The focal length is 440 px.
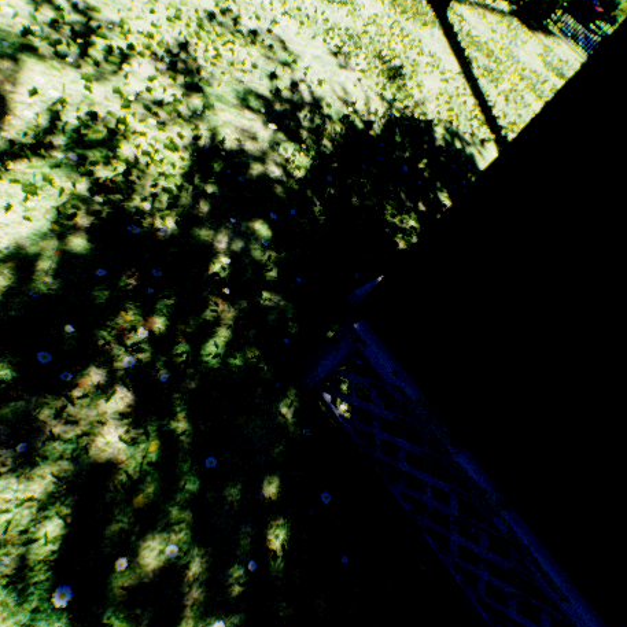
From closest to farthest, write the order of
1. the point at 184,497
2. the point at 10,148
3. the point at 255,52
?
the point at 184,497, the point at 10,148, the point at 255,52

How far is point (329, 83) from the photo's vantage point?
7230 mm

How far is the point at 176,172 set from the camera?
177 inches

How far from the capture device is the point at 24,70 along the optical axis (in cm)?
431

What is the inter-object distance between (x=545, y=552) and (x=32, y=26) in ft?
21.7

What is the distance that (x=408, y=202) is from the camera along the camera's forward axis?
6.25 meters

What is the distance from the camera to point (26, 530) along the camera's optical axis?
2500 millimetres

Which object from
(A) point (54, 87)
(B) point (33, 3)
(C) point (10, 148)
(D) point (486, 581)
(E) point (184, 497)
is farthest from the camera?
(B) point (33, 3)

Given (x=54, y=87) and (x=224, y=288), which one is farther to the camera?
(x=54, y=87)

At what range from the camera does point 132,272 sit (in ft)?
11.7

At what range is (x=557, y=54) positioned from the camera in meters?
19.1

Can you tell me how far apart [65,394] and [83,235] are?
141 cm

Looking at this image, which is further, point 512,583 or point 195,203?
point 195,203

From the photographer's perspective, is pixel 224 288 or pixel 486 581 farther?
pixel 224 288

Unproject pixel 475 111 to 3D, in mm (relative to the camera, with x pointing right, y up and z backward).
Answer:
(3675, 4604, -9752)

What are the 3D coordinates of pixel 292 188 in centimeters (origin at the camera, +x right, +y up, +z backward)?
(-25, 151, -522)

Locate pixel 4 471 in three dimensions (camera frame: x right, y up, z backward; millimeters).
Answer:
(-1779, -902, -2591)

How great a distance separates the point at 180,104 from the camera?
16.8ft

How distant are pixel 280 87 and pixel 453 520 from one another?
19.7 feet

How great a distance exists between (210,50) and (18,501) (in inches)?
236

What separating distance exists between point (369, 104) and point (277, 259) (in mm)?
4494

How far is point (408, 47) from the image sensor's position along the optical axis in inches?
400

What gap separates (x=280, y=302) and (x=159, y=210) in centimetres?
143
